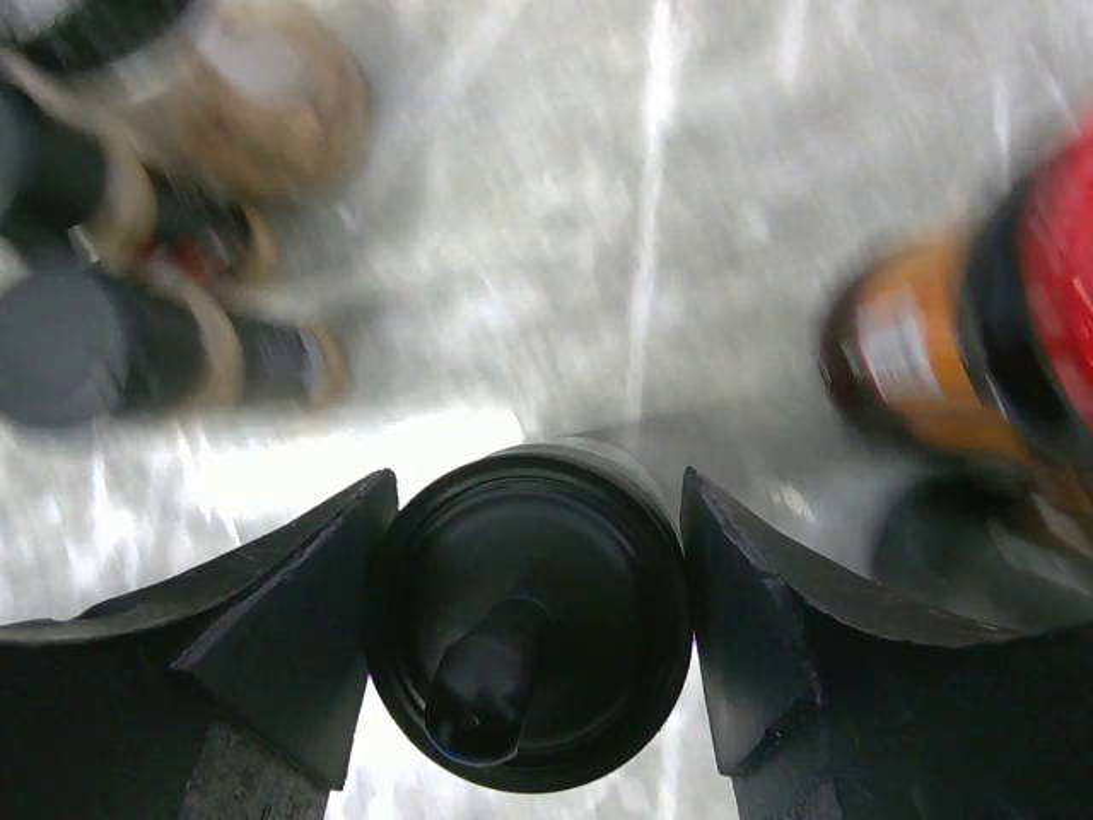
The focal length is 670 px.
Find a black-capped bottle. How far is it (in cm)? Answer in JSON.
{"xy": [530, 632], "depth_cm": 10.1}
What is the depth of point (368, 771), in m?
0.238
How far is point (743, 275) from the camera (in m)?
0.225
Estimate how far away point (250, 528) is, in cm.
24.3
